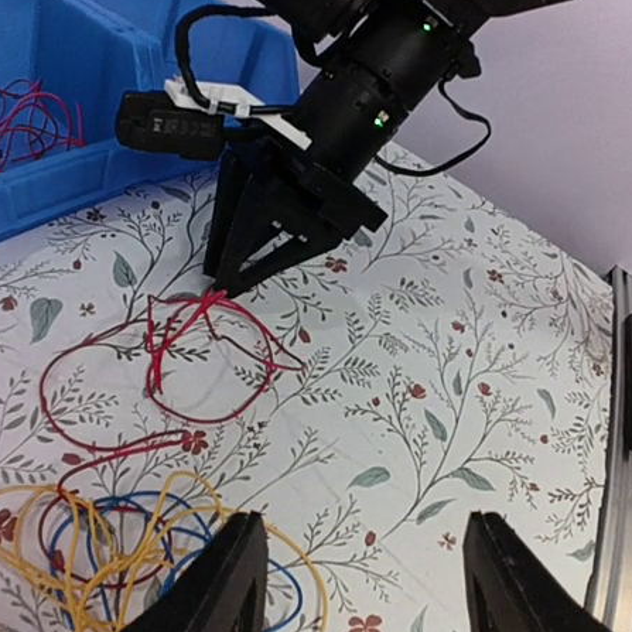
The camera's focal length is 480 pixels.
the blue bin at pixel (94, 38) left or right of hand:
Left
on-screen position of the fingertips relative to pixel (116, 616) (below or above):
Above
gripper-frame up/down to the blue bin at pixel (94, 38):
0.132 m up
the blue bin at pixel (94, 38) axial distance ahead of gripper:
0.270 m
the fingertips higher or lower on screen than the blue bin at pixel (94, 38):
Lower
